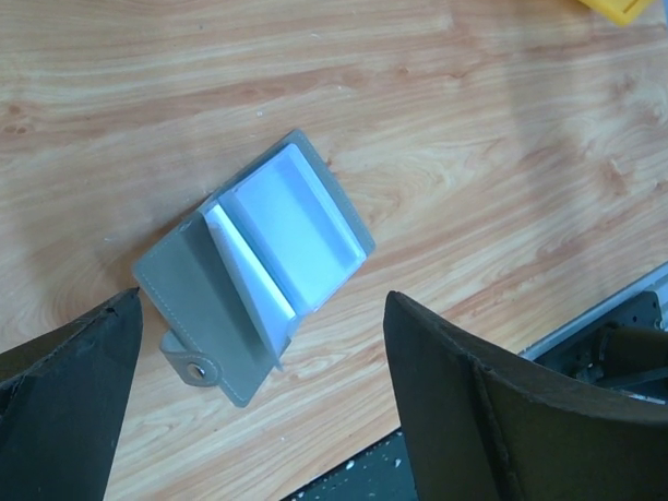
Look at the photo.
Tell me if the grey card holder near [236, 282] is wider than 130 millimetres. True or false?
false
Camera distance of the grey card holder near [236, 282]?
about 27.6 centimetres
